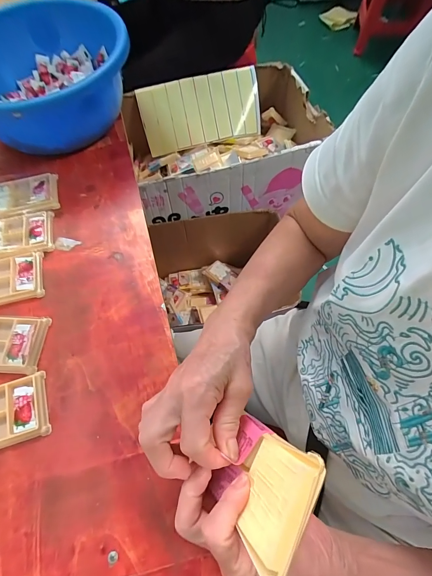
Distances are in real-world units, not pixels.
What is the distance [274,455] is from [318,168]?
0.829ft

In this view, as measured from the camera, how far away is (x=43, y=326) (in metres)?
0.401

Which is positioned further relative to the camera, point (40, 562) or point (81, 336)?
point (81, 336)

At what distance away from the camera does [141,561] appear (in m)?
0.269

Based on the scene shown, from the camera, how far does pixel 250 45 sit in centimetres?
113.3

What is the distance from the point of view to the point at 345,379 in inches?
11.11

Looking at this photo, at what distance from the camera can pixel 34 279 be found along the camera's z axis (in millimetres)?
436

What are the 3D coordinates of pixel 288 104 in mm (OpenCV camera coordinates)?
(204, -512, 951)

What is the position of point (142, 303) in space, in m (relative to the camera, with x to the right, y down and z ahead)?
(-0.105, 0.025, 0.423)

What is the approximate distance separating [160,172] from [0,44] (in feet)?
1.333

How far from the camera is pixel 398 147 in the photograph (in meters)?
0.212

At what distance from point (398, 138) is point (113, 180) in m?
0.456

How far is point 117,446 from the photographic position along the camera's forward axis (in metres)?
0.326

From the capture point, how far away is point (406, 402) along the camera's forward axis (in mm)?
215

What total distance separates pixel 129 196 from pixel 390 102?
405mm

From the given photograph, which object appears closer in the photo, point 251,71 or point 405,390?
point 405,390

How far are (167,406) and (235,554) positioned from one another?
0.107 metres

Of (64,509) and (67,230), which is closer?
(64,509)

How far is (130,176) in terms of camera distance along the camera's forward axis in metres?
0.548

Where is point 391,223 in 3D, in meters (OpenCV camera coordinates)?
(0.118, -0.041, 0.216)

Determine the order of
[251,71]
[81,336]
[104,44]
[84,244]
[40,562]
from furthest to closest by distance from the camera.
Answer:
[251,71] > [104,44] > [84,244] > [81,336] > [40,562]

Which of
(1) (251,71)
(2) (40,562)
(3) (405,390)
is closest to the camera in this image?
(3) (405,390)

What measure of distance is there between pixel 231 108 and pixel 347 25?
1769 millimetres
